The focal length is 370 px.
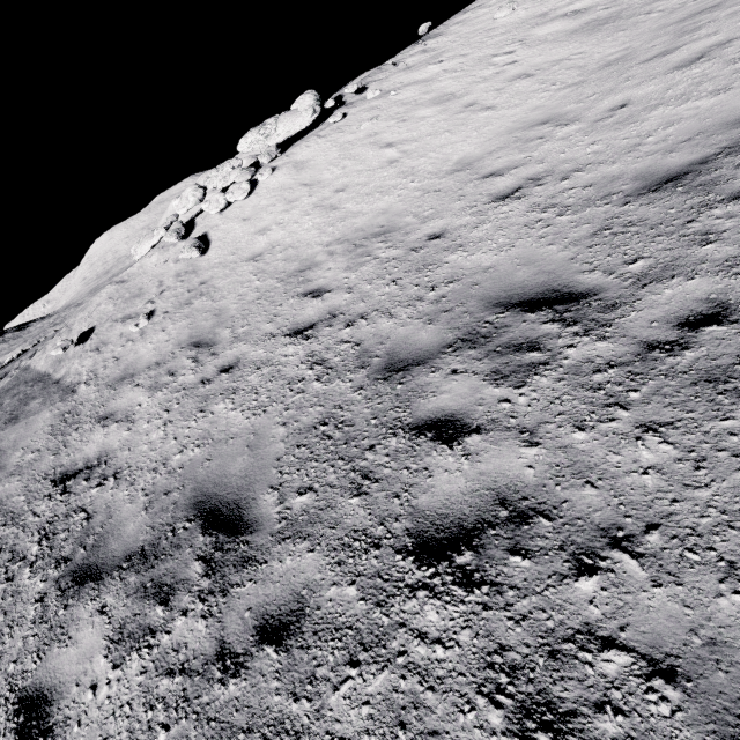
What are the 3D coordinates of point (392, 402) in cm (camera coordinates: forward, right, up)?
(395, 24, -35)

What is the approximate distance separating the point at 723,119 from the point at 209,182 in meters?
13.5

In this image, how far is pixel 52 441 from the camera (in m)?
6.44

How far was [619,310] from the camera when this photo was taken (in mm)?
3506

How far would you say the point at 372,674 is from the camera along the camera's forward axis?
222cm

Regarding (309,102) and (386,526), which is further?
(309,102)

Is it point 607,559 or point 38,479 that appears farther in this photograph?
point 38,479

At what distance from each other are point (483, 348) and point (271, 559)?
2886 millimetres

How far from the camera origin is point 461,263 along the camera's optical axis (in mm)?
5488

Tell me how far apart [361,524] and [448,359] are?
1.99 m

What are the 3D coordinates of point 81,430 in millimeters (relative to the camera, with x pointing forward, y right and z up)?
(6352, -4952, -1042)

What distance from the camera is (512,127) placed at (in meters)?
8.18

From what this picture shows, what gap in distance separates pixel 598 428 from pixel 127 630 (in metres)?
4.25

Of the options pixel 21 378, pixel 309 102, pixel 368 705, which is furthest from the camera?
pixel 309 102

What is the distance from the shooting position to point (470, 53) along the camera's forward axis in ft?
39.1

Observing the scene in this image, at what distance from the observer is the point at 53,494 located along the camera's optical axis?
5.38 meters

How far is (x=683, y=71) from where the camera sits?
6422 millimetres

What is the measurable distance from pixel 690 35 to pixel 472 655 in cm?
1119

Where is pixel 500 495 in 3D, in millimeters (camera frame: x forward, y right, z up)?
(2709, 952, -919)

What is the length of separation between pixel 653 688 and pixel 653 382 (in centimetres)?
199

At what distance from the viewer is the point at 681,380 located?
2.75m

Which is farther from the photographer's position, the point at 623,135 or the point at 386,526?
the point at 623,135

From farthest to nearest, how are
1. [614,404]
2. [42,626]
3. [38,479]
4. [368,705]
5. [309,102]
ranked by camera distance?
[309,102], [38,479], [42,626], [614,404], [368,705]
